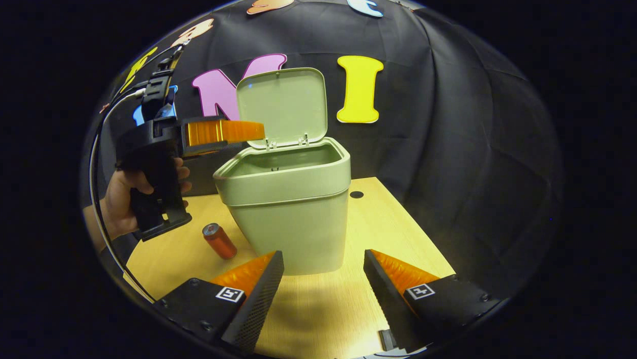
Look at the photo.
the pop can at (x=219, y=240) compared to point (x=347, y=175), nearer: Point (x=347, y=175)
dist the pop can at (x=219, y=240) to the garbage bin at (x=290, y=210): 10.8 inches
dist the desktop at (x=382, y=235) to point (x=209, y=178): 30.1 inches
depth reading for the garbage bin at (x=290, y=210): 8.5 inches
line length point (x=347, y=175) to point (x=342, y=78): 17.6 inches
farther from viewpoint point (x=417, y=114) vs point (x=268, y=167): Point (x=417, y=114)
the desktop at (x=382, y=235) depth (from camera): 16.6 inches
